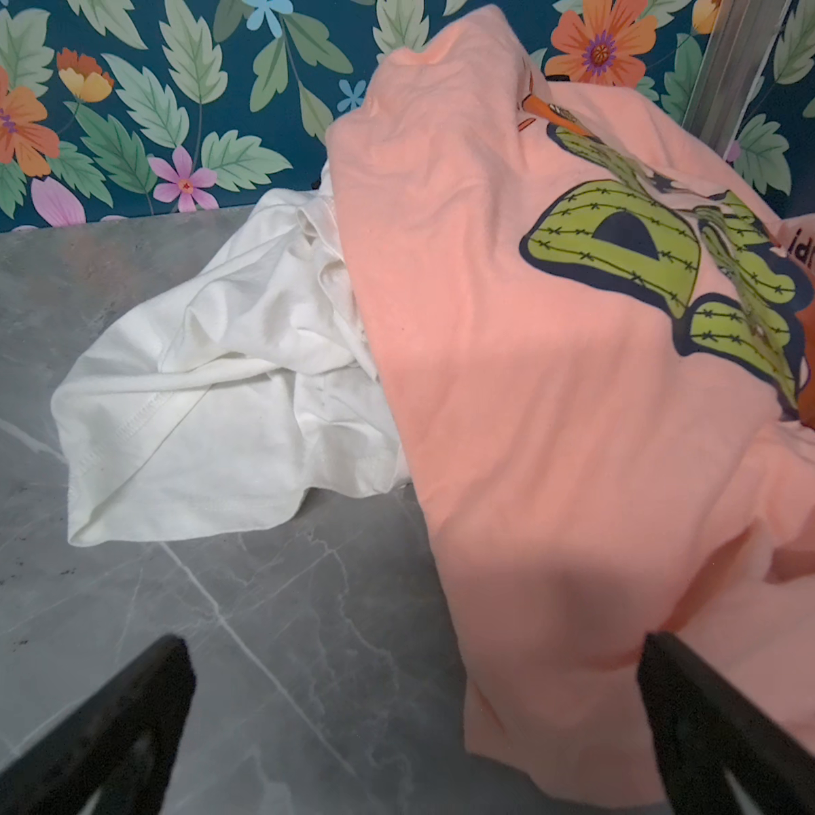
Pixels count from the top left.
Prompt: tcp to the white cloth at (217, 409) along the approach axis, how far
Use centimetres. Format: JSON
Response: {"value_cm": 16.0}

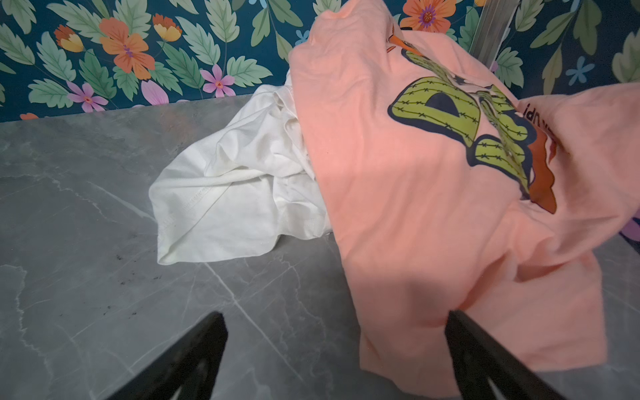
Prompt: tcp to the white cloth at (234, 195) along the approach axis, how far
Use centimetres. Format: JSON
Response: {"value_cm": 15.6}

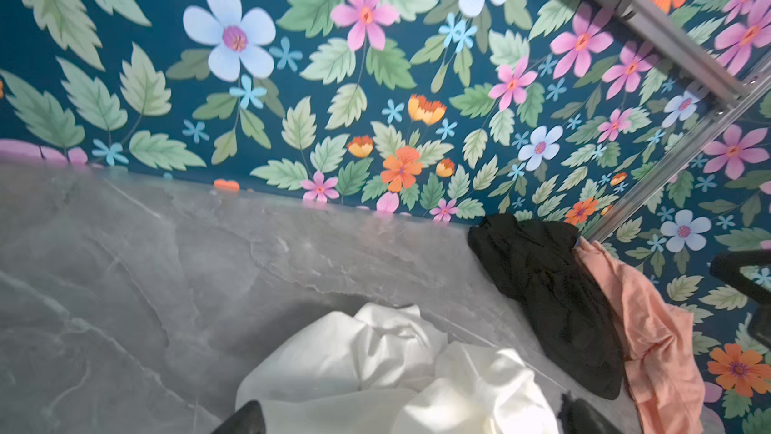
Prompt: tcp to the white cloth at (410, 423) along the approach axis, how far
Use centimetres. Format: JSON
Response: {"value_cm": 7.4}

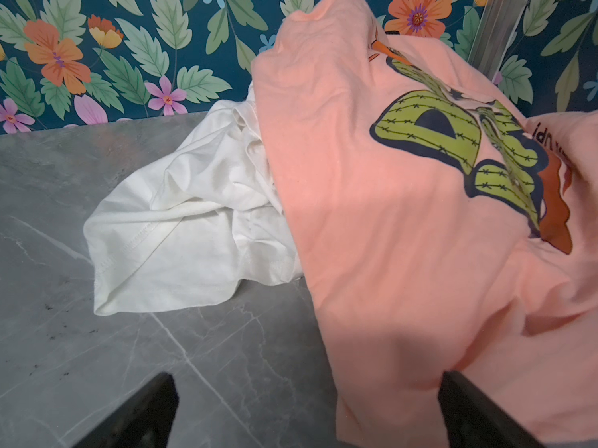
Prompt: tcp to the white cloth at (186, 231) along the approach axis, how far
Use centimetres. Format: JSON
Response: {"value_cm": 15.7}

